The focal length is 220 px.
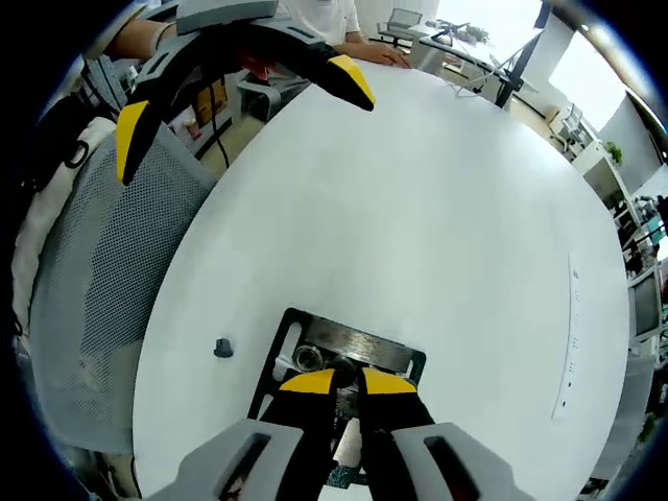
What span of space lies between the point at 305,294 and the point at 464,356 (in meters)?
0.175

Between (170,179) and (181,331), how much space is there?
0.586 feet

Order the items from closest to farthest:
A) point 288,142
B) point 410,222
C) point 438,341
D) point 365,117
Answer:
point 438,341 → point 410,222 → point 288,142 → point 365,117

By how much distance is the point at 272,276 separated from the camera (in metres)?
0.207

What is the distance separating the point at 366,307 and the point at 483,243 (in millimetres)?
170

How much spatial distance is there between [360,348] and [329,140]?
26.5 cm

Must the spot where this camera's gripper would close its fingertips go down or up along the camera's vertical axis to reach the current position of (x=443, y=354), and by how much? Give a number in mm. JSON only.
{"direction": "down", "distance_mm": 27}

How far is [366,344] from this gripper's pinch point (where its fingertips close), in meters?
0.029

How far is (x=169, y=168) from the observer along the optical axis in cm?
18.5

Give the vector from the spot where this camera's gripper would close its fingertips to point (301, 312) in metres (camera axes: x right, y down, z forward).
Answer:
(-0.041, -0.020, 0.066)

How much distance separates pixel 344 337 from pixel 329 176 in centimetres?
18.6

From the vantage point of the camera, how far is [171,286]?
0.639ft

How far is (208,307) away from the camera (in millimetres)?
191

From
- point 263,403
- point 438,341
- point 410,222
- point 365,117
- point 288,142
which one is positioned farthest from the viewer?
point 365,117

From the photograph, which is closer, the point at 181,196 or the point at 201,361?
the point at 201,361

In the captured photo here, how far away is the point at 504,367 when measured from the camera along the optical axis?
0.187m

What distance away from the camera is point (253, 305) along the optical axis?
19.6cm

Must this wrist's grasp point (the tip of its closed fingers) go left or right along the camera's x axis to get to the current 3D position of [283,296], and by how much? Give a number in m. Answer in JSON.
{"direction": "left", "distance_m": 0.060}

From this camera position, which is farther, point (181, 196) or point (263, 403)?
point (181, 196)

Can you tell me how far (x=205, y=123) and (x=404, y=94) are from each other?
1467mm

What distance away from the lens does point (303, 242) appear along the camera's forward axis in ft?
0.723

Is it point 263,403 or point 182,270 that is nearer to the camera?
point 263,403

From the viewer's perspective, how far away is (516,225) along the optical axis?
0.251m

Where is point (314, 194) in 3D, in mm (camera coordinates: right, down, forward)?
(-32, -80, 240)

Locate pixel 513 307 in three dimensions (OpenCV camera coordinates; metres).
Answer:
(0.210, 0.052, 0.212)

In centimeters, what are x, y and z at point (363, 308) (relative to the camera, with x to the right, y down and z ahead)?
(1.9, 4.0, 20.2)

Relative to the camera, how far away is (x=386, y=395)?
8.0 centimetres
